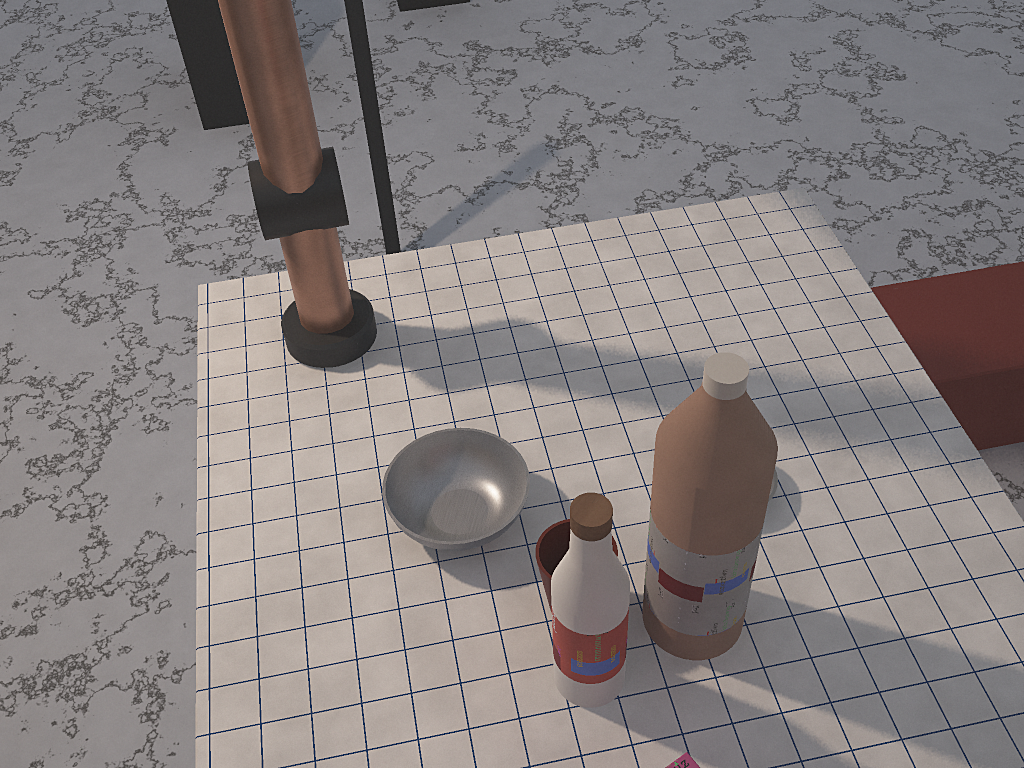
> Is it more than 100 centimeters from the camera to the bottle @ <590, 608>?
No
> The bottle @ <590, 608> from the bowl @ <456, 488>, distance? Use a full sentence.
Measured in 3D, the distance from the bottle @ <590, 608> to the bowl @ <456, 488> is 29.5 centimeters.
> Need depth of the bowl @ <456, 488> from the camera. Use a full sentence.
From the viewpoint of this photo, the bowl @ <456, 488> is 106.3 centimeters away.
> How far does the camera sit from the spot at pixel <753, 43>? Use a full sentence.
The camera depth at the spot at pixel <753, 43> is 335.8 centimeters.
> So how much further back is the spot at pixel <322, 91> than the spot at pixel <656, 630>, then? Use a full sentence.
The extra depth of the spot at pixel <322, 91> over the spot at pixel <656, 630> is 235.3 centimeters.
